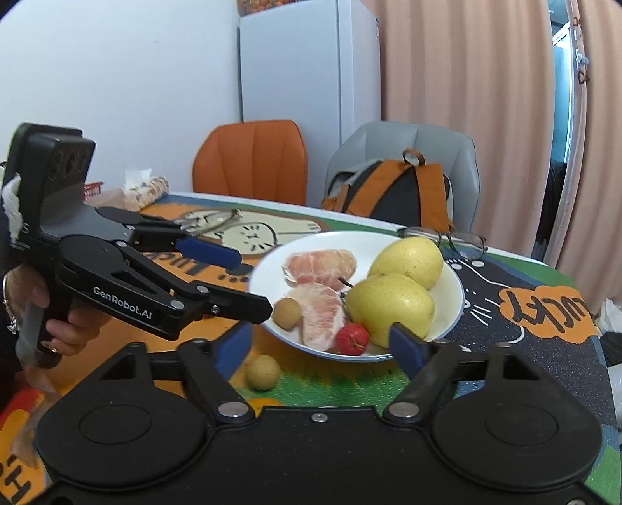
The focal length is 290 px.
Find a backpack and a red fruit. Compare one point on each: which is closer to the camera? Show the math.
Backpack: pixel (404, 193), depth ≈ 69.4 cm
Red fruit: pixel (353, 337), depth ≈ 20.6 cm
Compare the depths: 20.6 < 69.4
Answer: red fruit
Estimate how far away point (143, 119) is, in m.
0.80
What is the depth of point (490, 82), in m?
1.02
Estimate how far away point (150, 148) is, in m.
0.86
